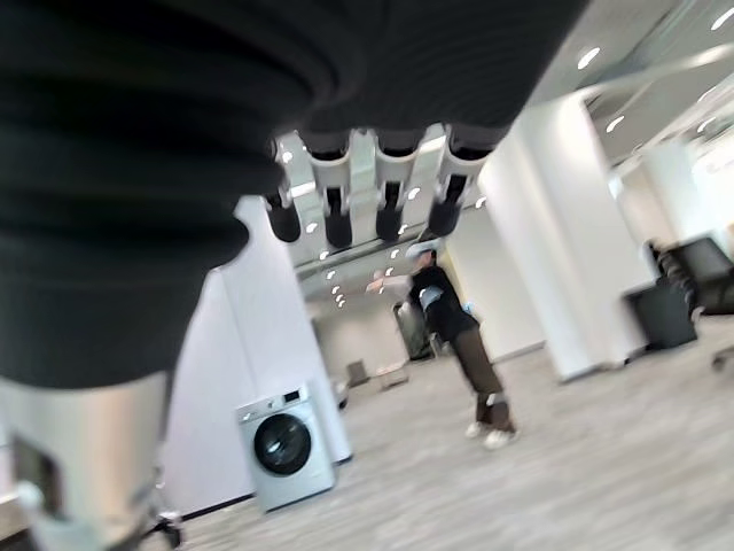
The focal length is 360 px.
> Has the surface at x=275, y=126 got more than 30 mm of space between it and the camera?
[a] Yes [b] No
a
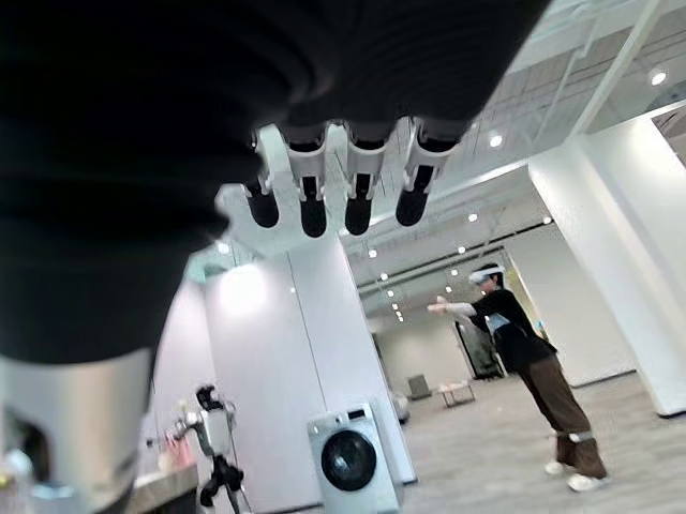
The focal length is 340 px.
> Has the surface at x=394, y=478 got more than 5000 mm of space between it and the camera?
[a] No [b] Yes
a
